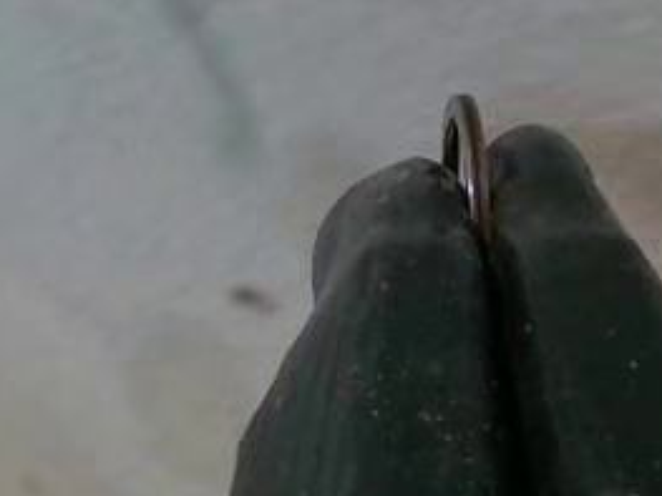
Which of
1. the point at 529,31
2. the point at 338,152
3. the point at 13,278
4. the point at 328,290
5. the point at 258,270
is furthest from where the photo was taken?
the point at 13,278

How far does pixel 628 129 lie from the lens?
0.347 ft

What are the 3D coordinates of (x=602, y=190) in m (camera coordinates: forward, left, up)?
(0.114, -0.031, 0.007)

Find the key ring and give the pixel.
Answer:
(464, 147)

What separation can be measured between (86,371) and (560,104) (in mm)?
170

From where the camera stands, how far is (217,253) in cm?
17.7

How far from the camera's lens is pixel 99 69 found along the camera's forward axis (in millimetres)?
153

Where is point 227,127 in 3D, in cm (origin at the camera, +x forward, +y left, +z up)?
(14.7, 1.5, 1.8)

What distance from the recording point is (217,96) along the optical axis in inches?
5.63

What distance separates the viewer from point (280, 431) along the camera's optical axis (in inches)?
2.58

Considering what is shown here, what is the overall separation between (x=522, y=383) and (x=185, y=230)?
11.6 cm

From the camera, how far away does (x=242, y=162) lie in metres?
0.152

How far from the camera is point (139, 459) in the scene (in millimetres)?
277

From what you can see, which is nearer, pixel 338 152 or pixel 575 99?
pixel 575 99

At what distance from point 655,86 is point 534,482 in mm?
54

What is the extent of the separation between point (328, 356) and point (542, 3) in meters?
0.051

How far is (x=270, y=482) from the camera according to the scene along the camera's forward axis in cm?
6.3
